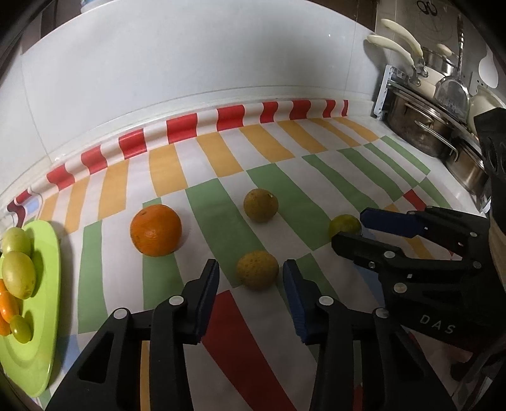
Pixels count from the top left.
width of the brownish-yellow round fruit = 1.1 inches
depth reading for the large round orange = 4.8 inches
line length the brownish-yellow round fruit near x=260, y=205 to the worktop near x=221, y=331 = 3.9 inches
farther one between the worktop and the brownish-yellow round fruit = The brownish-yellow round fruit
